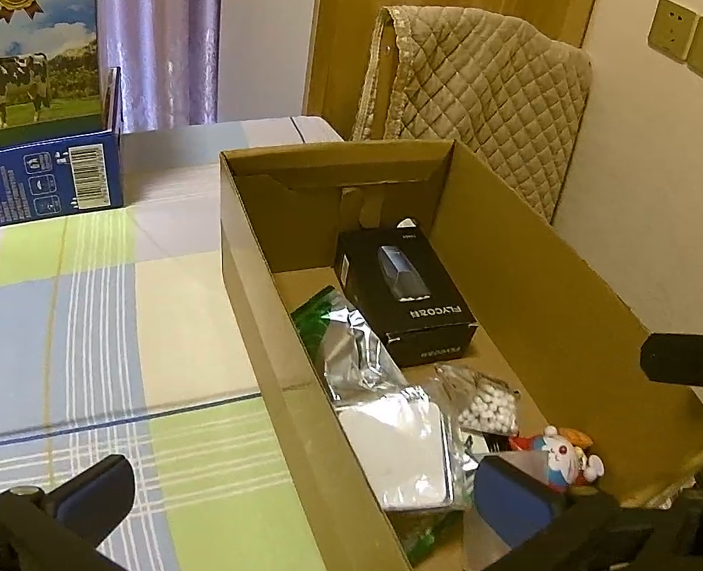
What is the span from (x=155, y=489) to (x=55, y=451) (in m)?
0.08

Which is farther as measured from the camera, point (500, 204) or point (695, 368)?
point (500, 204)

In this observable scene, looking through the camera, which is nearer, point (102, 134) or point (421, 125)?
point (102, 134)

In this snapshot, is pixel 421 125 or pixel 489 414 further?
pixel 421 125

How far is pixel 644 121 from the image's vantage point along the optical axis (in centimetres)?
73.8

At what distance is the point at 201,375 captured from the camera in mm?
378

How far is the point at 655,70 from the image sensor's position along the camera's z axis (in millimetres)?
692

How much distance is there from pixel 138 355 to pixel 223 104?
115.9 centimetres

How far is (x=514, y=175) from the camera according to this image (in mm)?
867

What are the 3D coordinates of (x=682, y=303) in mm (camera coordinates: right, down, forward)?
(536, 17, 720)

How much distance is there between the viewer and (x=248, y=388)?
37.7 cm

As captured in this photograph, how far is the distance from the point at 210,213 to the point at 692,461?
0.48m

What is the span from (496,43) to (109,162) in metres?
0.58

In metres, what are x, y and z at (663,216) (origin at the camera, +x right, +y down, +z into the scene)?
(0.510, -0.123, 0.738)

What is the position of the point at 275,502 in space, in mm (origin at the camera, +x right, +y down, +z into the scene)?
(-48, 139, 311)

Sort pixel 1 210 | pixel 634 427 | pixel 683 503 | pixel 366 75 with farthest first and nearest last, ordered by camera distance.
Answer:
pixel 366 75 > pixel 1 210 > pixel 634 427 > pixel 683 503

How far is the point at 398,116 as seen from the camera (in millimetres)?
726

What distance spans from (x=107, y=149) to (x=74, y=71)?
9.1 centimetres

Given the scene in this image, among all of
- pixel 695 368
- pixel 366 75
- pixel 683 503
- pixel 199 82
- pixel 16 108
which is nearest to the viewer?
pixel 683 503

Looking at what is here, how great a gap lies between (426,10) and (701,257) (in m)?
0.55

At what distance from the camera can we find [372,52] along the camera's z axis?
0.70m

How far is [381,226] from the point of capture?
0.48 meters

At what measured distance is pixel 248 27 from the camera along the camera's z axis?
39.59 inches
